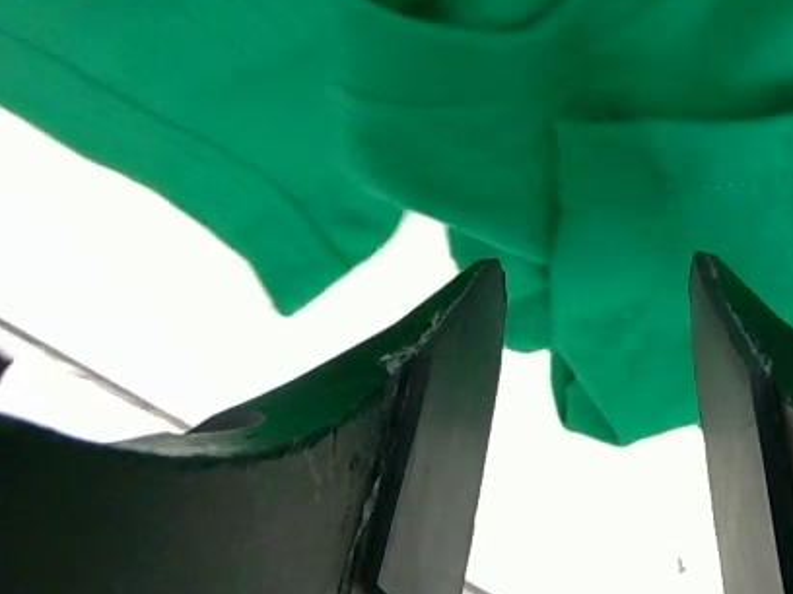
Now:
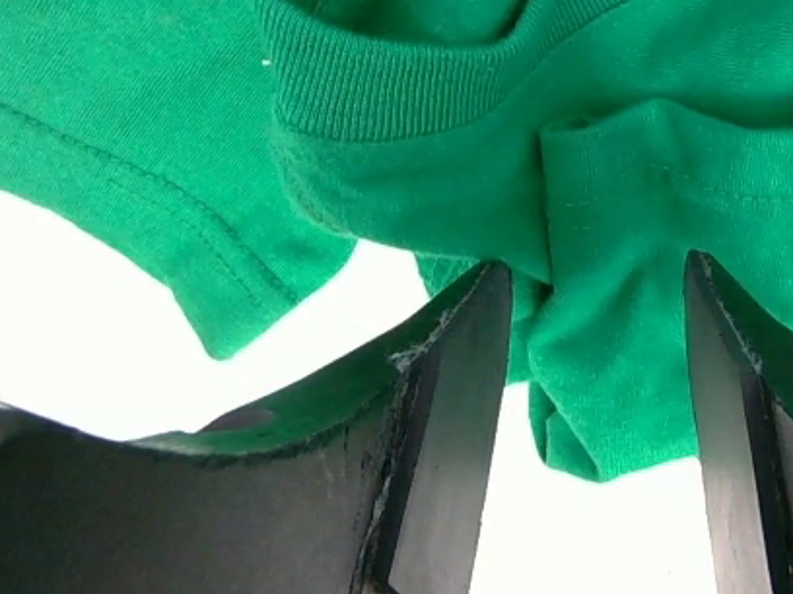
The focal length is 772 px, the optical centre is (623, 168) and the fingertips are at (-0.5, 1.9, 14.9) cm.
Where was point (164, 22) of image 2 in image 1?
[256, 23]
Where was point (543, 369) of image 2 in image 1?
[562, 340]
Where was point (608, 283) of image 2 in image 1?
[618, 262]
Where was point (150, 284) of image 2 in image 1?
[228, 252]
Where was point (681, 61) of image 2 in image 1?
[683, 56]
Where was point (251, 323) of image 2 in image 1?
[312, 284]
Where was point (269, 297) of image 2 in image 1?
[328, 262]
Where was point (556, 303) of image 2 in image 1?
[570, 280]
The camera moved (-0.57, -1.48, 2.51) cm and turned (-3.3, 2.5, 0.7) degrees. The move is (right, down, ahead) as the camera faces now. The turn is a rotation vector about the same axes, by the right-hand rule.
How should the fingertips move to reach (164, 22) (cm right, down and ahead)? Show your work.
Same point in image 1: (256, 23)
Lens distortion: small
Corrected for the turn = (256, 23) rotated by (3.3, -2.5, -0.7) degrees = (207, -23)
Parallax in y = -23 − 22 = -45 px
Pixels from centre = -23 − 168 = -191 px
Depth = (focal length × move down − pixels from centre × move ahead) ÷ parallax = (772 × (-1.48) − (-191) × 2.51) ÷ (-45) = (-1142.56 − (-479.41)) ÷ (-45) = -663.15 ÷ (-45) = 14.7 cm
Right of the camera ≈ -8.9 cm
Down from the camera ≈ -2.8 cm
From the fingertips = (right, down, depth) − fingertips = (-8.9, -2.8, 14.7) − (-0.5, 1.9, 14.9) = (-8.4, -4.7, -0.2) cm
Between the fingers? no
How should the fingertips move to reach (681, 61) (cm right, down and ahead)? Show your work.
Same point in image 1: (683, 56)
Lens distortion: small
Corrected for the turn = (683, 56) rotated by (3.3, -2.5, -0.7) degrees = (648, 10)
Parallax in y = 10 − 61 = -51 px
Pixels from centre = 10 − 168 = -158 px
Depth = (focal length × move down − pixels from centre × move ahead) ÷ parallax = (772 × (-1.48) − (-158) × 2.51) ÷ (-51) = (-1142.56 − (-396.58)) ÷ (-51) = -745.98 ÷ (-51) = 14.6 cm
Right of the camera = (x − centre x) × depth ÷ focal length = (681 − 623) × 14.6 ÷ 772 = 1.1 cm
Down from the camera = (y − centre y) × depth ÷ focal length = (61 − 168) × 14.6 ÷ 772 = -2.0 cm
From the fingertips = (right, down, depth) − fingertips = (1.1, -2.0, 14.6) − (-0.5, 1.9, 14.9) = (1.6, -3.9, -0.3) cm
Between the fingers? no
